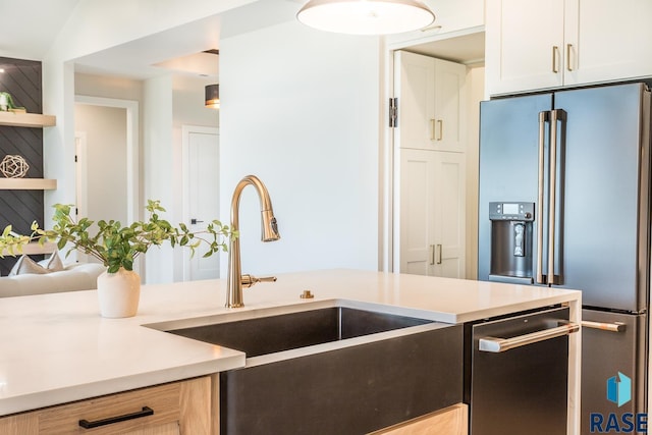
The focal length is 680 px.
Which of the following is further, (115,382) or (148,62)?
(148,62)

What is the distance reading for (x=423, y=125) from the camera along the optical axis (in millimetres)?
4098

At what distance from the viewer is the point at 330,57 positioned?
4.26 metres

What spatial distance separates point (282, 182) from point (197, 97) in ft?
10.2

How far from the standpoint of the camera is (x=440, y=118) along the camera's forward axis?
4199 millimetres

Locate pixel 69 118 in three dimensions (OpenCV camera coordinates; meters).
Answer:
(-2.43, -0.94, 6.46)

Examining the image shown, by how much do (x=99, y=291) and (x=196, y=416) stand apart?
0.62 meters

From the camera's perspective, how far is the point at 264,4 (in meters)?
4.04

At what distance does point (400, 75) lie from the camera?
3.96m

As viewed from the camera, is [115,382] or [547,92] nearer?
[115,382]

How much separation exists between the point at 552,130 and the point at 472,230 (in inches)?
65.7

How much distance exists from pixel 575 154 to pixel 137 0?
3605 millimetres

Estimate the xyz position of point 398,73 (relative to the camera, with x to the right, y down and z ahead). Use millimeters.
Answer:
(425, -838, 3965)

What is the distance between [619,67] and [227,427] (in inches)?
92.3

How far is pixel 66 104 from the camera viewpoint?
21.1 feet

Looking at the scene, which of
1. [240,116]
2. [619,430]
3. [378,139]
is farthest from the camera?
[240,116]

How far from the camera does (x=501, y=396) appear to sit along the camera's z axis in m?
1.95

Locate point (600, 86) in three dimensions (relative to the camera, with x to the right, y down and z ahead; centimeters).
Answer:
(119, -57, 294)

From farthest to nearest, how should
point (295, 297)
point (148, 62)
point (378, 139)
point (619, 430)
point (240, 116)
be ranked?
point (148, 62) > point (240, 116) > point (378, 139) > point (619, 430) > point (295, 297)

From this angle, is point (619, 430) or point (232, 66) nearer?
point (619, 430)

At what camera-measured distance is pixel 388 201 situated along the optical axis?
4023 millimetres

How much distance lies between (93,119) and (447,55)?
18.7ft

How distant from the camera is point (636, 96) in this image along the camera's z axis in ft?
8.93
